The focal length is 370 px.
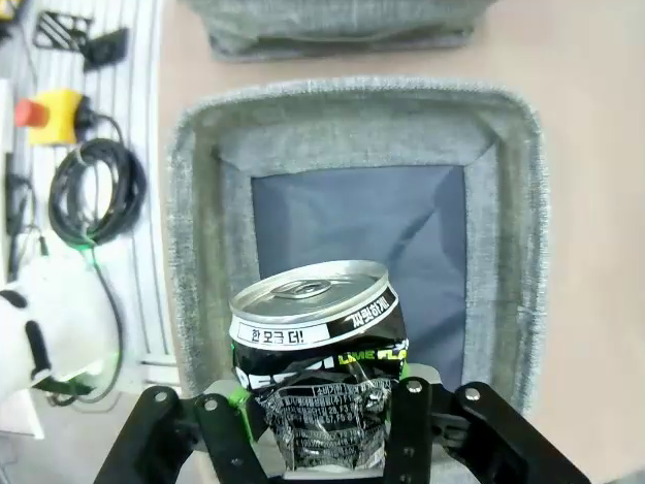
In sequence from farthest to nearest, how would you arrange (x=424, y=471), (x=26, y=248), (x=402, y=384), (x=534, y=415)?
(x=26, y=248) > (x=534, y=415) > (x=402, y=384) > (x=424, y=471)

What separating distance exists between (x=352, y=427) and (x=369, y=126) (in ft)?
0.687

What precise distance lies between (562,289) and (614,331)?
0.271ft

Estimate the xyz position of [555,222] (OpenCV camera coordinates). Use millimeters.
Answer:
(194, -17, 269)

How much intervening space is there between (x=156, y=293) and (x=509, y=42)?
48.9 centimetres

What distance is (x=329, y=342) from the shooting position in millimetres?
109

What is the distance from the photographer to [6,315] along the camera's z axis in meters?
0.290

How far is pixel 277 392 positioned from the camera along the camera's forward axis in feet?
0.357

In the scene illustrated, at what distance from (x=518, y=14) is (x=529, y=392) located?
0.305 meters

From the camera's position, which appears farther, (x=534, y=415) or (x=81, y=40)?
(x=81, y=40)

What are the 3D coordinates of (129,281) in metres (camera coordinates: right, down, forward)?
(-0.260, 0.052, 0.456)

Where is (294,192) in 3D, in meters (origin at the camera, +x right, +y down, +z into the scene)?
(-0.021, -0.037, 0.280)

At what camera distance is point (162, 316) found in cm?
46.2

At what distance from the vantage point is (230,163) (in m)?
0.276

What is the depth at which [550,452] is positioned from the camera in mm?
69

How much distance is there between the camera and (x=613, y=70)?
0.247m

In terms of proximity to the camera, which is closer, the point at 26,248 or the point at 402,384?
the point at 402,384

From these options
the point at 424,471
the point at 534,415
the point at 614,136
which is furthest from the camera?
the point at 534,415

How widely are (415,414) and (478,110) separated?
0.206 meters

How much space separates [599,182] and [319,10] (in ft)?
0.872

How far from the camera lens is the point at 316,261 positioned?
11.18 inches

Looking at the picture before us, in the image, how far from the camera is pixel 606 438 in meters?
0.278

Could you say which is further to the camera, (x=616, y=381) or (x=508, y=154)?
(x=616, y=381)
